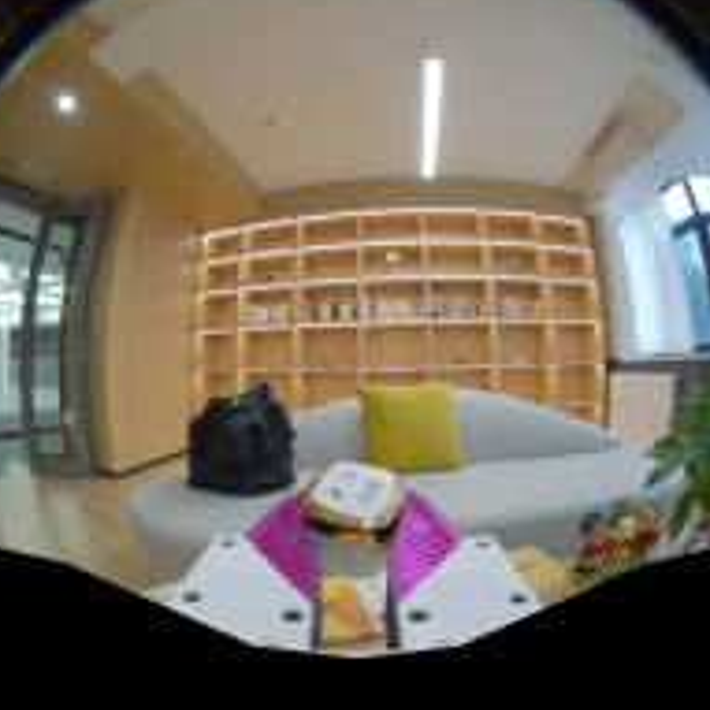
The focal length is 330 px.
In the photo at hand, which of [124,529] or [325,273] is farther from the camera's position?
[325,273]

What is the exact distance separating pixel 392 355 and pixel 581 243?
2201 mm

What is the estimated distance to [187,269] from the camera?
2.625 m

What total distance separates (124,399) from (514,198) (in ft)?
11.849

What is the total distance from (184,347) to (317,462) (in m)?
1.985

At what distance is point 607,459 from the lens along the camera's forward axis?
3.260ft

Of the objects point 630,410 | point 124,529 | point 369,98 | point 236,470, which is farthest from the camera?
point 630,410

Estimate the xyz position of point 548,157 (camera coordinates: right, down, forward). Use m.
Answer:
(1.599, -1.655, 1.951)

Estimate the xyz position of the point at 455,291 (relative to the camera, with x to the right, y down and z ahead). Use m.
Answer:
(0.897, -0.570, 2.787)

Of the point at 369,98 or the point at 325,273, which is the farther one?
the point at 325,273

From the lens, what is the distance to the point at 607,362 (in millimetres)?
2428

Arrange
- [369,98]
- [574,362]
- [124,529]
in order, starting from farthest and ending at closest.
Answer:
[574,362], [369,98], [124,529]

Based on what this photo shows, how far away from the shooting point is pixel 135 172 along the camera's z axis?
5.213ft

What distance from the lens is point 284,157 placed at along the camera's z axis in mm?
2218

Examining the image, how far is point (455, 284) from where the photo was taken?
272.3 centimetres

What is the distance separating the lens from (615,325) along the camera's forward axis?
230.5 cm

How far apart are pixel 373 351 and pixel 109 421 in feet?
7.223

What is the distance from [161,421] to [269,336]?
1.259 m

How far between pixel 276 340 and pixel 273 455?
6.725 ft

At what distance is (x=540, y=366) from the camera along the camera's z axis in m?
2.534

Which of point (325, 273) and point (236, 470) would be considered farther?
point (325, 273)

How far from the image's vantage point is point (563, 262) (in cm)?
263.7

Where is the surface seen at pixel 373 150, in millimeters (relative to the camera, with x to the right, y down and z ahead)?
(142, -1607, 2186)
